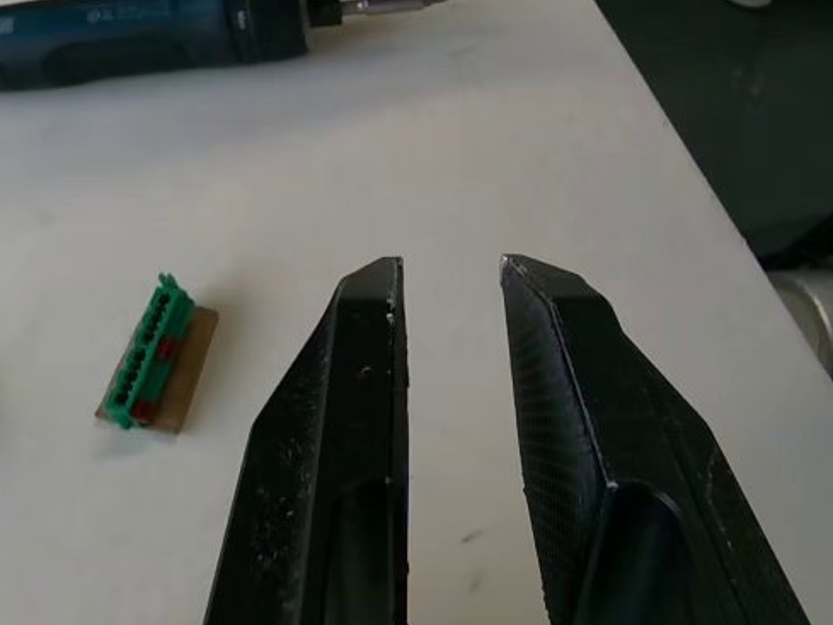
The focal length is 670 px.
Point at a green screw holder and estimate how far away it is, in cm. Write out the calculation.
Location: (135, 395)
Edges: (122, 426), (178, 286)
Size in the image = sqrt((178 - 122)**2 + (426 - 286)**2) = 151 px
True size ~ 4.6 cm
Distance from the camera = focal length * true size / size in the image = 670 * 4.6 / 151 = 20.4 cm
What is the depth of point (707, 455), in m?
0.064
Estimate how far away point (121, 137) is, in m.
0.295
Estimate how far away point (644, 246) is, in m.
0.239
